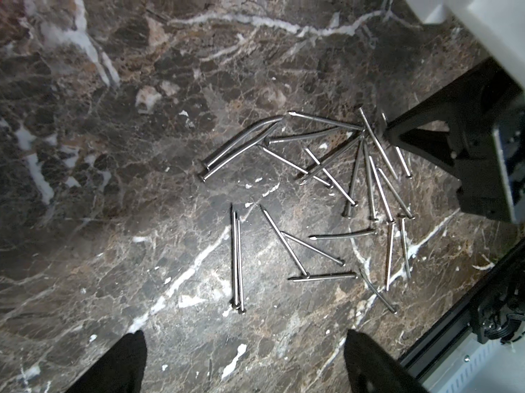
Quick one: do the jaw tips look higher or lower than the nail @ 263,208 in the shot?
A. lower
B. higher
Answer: A
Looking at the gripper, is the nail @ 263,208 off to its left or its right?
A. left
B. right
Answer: B
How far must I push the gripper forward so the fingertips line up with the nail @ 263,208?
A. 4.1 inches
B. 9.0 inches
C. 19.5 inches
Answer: A
